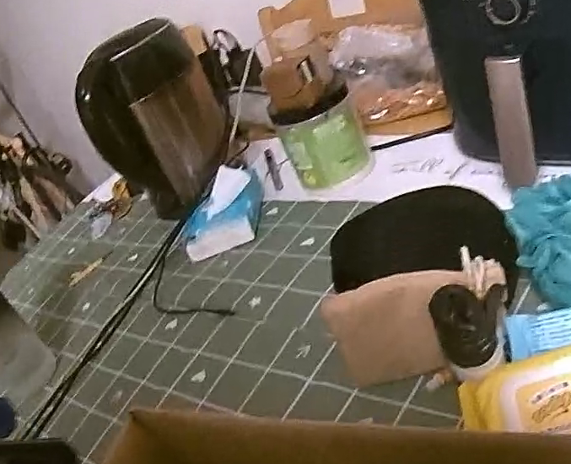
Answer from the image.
Between the surface at 36,86 and the surface at 377,38, the more distant from the lens is the surface at 36,86.
The surface at 262,218 has a depth from the camera of 75 centimetres.
In this image, the depth of the surface at 228,320 is roughly 61 centimetres.
